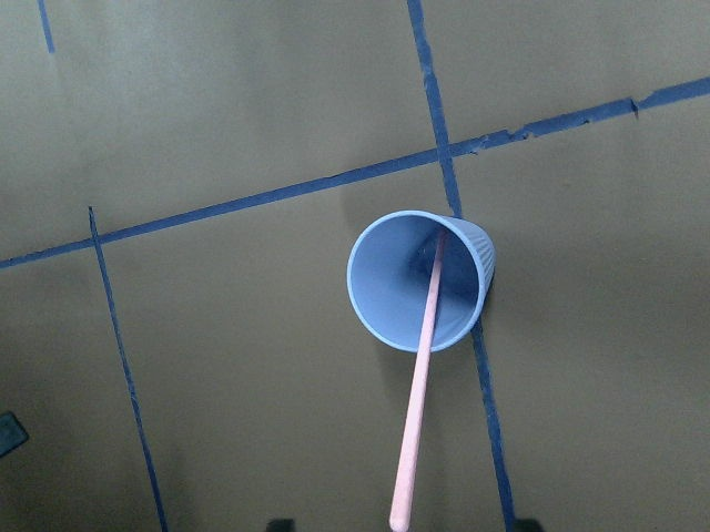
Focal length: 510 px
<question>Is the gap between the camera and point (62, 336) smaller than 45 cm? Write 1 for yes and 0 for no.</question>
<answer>0</answer>
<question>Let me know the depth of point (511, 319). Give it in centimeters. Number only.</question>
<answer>39.7</answer>
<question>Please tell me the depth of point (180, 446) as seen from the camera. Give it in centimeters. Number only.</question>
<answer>57.9</answer>
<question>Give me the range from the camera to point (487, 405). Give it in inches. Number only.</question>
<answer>16.3</answer>
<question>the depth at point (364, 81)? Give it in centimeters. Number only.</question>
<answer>42.5</answer>
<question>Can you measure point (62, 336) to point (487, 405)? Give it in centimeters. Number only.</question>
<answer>53.1</answer>
